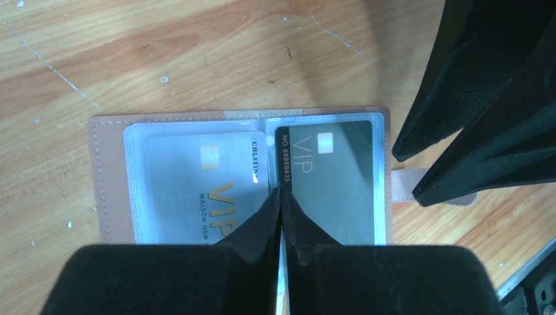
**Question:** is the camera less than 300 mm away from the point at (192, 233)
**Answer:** yes

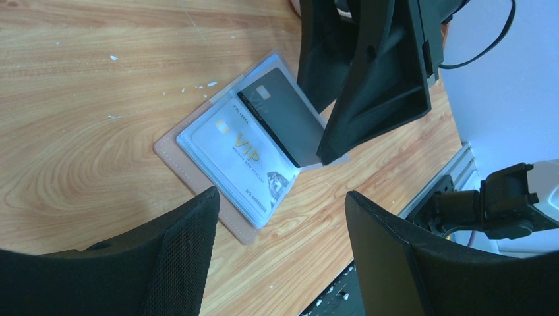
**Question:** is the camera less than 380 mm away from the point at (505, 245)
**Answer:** no

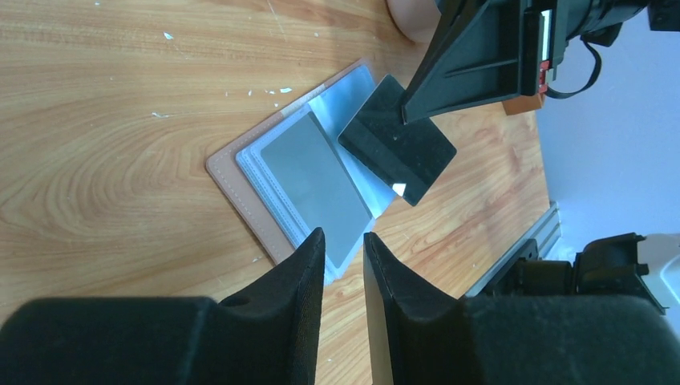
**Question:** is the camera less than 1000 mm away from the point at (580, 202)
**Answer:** yes

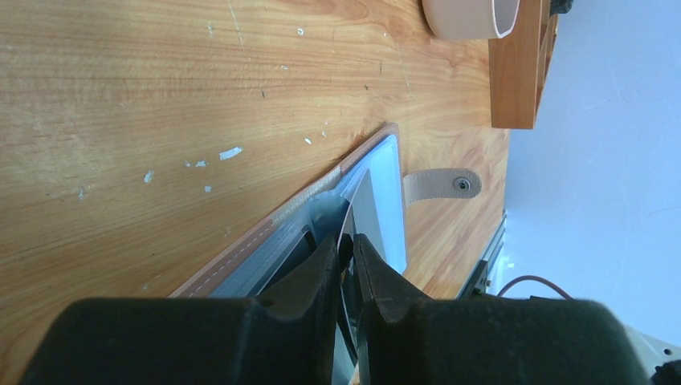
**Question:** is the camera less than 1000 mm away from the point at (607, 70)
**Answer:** yes

